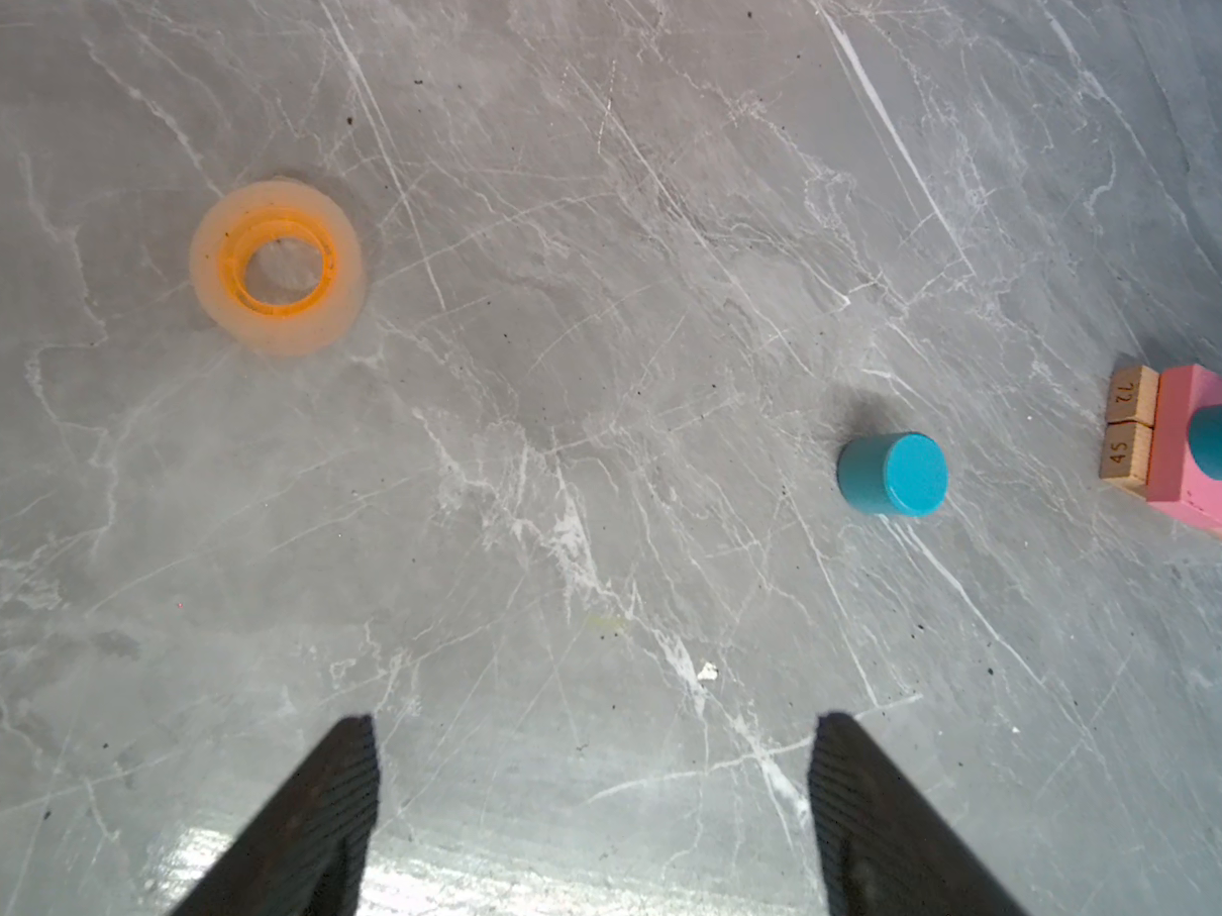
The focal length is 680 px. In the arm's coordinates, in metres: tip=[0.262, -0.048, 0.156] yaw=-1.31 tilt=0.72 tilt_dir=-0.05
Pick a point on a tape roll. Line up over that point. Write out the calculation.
Tape roll: at (279, 267)
Spot straight below the gripper: (478, 624)
Gap right in the image ≈ -0.071 m
Gap up in the image ≈ 0.113 m
Image right, in the arm's axes = (cos(yaw), sin(yaw)) = (cos(-1.31), sin(-1.31)) = (0.258, -0.966)
Image up, in the arm's axes = (-sin(yaw), cos(yaw)) = (0.966, 0.258)
Move = gap right × image right + gap up × image up = -0.071 × (0.258, -0.966) + 0.113 × (0.966, 0.258) = (0.091, 0.098) m
Goal = tip + move = (0.262, -0.048) + (0.091, 0.098) = (0.353, 0.050) m
Distance to move = √(0.091² + 0.098²) = 0.134 m
Already lined up (within 0.02 m)? 0.134 ≥ 0.02, so no
